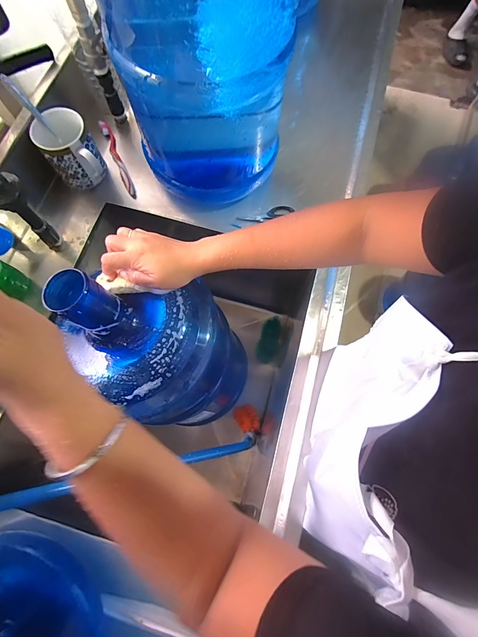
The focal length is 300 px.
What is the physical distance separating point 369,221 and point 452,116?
6.769ft

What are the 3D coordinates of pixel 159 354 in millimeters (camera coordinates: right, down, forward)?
(-102, 46, 386)

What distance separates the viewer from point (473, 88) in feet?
6.005

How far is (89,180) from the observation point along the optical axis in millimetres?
576

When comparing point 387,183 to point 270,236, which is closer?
point 270,236

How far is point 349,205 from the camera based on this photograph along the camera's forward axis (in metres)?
0.350

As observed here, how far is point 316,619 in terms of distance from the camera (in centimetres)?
19.4

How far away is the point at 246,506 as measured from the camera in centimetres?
74.6

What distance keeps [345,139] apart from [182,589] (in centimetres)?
80.5

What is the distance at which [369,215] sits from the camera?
336mm

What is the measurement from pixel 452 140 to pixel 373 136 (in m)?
1.590

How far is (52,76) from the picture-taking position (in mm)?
577

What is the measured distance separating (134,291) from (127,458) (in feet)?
0.802

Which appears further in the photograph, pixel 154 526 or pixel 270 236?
pixel 270 236

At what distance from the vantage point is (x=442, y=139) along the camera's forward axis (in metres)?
1.734

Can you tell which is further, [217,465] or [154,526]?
[217,465]

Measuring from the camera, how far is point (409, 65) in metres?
1.991

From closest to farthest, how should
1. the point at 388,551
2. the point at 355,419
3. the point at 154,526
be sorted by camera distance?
the point at 388,551
the point at 154,526
the point at 355,419

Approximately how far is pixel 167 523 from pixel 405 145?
217.9 cm

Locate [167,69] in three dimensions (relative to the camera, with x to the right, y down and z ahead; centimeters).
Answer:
(-10.0, -34.8, 42.1)

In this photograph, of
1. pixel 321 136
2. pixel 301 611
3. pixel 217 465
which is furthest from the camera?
pixel 217 465

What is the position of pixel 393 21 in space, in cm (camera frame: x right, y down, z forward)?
(39.0, -75.0, 76.2)

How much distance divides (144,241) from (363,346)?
0.296 metres
